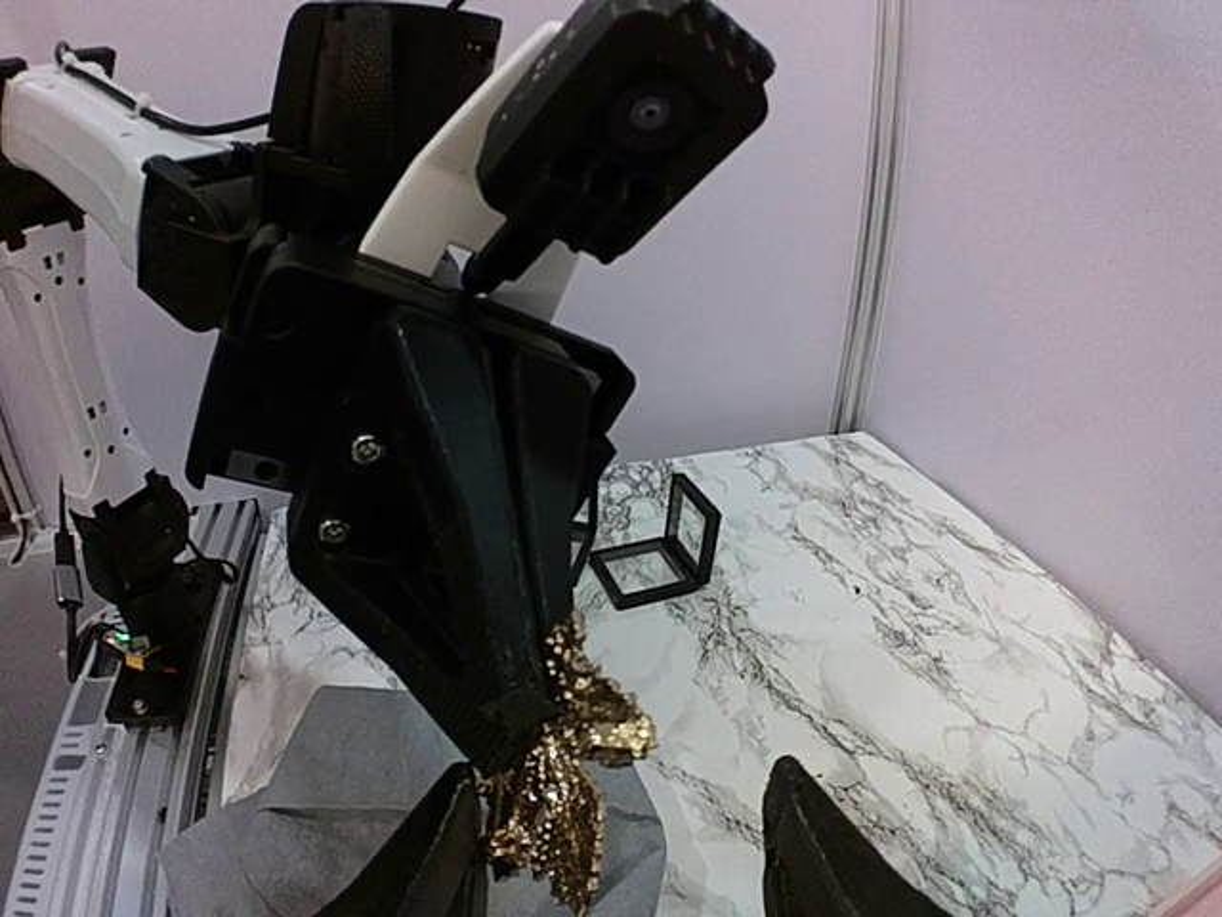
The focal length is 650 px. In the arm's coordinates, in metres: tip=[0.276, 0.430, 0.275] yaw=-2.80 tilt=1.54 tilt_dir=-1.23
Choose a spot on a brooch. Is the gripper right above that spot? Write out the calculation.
Brooch: at (568, 772)
Where the gripper would land: (621, 791)
Error right in the image ≈ -0.007 m
Error up in the image ≈ -0.008 m (measured parallel to the ground, though from here the point appears above the landing spot)
Image right, in the arm's axes = (cos(yaw), sin(yaw)) = (cos(-2.80), sin(-2.80)) = (-0.942, -0.335)
Image up, in the arm's axes = (-sin(yaw), cos(yaw)) = (0.335, -0.942)
Move = error right × image right + error up × image up = -0.007 × (-0.942, -0.335) + (-0.008) × (0.335, -0.942) = (0.004, 0.010) m
Goal = tip + move = (0.276, 0.430) + (0.004, 0.010) = (0.280, 0.440) m
Distance to move = √(0.004² + 0.010²) = 0.011 m
Lined up (within 0.02 m)? 0.011 < 0.02, so yes
